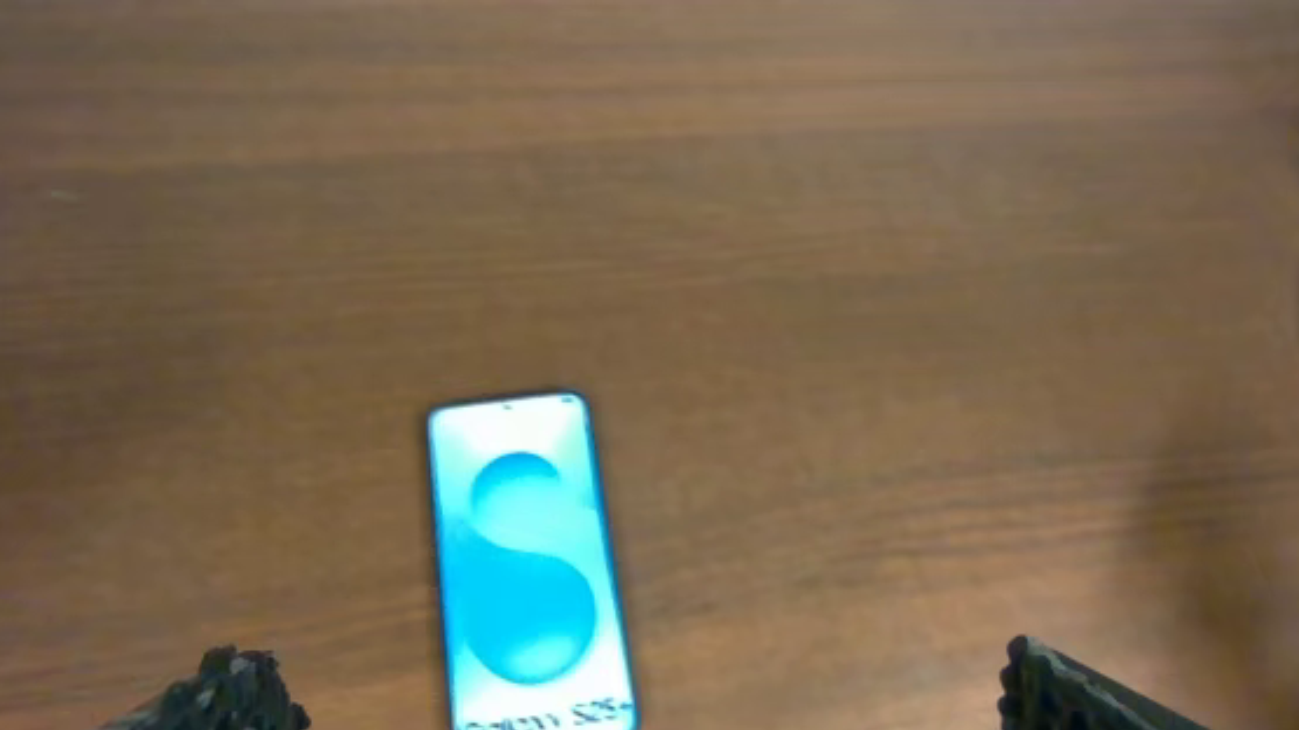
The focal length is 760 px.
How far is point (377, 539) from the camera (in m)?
0.332
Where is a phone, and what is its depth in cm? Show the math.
Location: (534, 618)
Edges: (440, 589), (612, 565)
Size in pixels = sqrt((612 - 440)^2 + (589 - 565)^2) = 174 px
Actual size ≈ 7.4 cm
Distance from the camera = focal length * actual size / size in pixels = 760 * 7.4 / 174 = 32.3 cm
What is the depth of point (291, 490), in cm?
33.6
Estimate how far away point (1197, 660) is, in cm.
36.0
